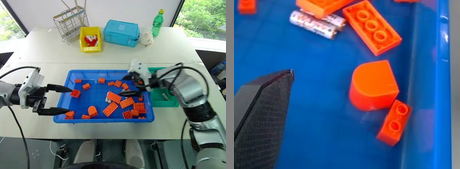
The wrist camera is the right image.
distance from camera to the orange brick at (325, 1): 240 millimeters
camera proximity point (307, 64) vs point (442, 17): point (442, 17)
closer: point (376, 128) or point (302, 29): point (376, 128)
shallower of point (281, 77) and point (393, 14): point (281, 77)
